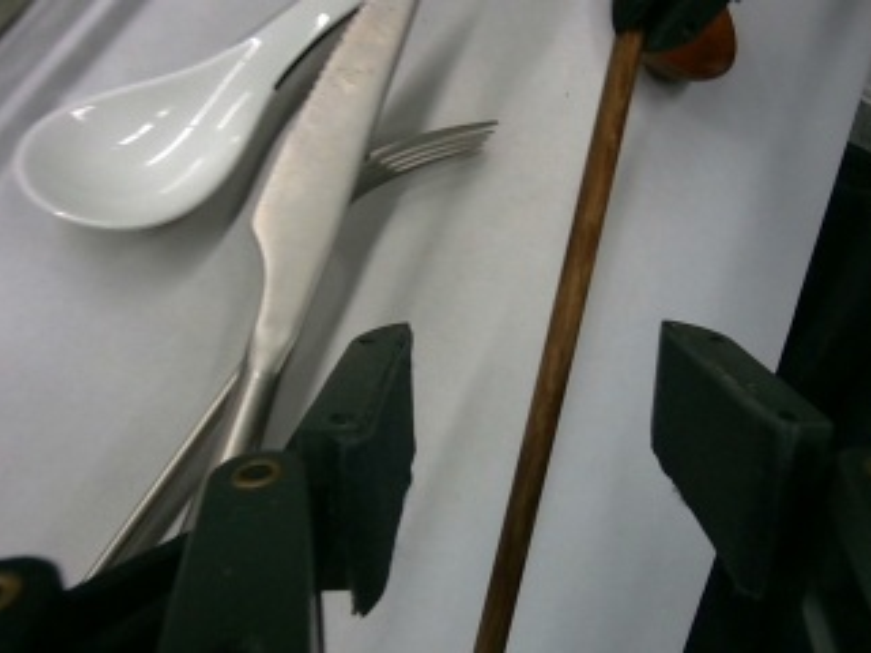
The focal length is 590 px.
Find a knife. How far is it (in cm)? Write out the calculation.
Position in the image: (306, 197)
Opposite edges: (254, 210), (333, 239)
Size in pixels = √((333 − 254)² + (239 − 210)²) = 84 px
Actual size ≈ 2.0 cm
Depth = focal length × actual size / size in pixels = 590 × 2.0 / 84 = 14.0 cm
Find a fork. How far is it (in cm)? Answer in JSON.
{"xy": [436, 145], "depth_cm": 18.0}
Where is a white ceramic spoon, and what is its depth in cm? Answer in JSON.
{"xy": [132, 153], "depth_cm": 15.5}
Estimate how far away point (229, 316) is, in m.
0.163
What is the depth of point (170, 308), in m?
0.161
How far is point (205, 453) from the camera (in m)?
0.151
